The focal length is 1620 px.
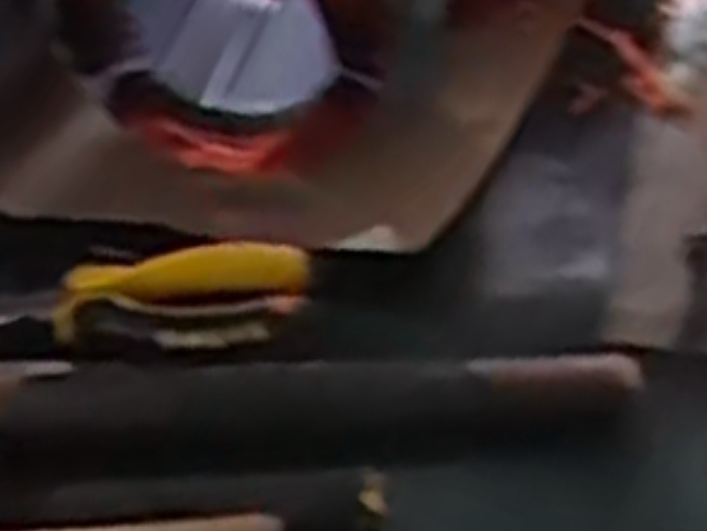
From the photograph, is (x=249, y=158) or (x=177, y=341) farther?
(x=249, y=158)

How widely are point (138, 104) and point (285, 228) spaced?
0.082 meters

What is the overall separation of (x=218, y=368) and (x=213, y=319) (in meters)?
0.025

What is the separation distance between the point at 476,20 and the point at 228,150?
0.150 m

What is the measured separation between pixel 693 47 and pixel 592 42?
5.9 centimetres

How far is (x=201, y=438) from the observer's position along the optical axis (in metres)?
0.539

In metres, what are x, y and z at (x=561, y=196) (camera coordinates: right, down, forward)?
(0.082, -0.028, 0.652)

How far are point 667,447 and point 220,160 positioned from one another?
21.6cm

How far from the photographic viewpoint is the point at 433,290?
0.611 metres

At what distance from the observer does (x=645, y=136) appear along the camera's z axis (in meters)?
0.717

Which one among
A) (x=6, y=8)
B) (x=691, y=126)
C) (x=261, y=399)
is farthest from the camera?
(x=691, y=126)

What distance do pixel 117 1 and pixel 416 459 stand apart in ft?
0.760

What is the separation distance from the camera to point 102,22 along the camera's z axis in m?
0.645

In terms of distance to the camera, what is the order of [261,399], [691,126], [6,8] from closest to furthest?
[261,399]
[6,8]
[691,126]

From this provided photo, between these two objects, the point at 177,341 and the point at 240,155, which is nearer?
the point at 177,341

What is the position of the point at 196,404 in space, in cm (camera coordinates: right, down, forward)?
(-5.2, 4.6, 53.9)

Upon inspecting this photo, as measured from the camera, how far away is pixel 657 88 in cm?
74.5

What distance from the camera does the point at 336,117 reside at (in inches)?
25.56

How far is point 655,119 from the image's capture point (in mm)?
725

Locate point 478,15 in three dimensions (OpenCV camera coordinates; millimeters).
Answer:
(57, -114, 739)

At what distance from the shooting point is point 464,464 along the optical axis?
1.727ft

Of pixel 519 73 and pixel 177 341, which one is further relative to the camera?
pixel 519 73

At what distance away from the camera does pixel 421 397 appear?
1.761 ft
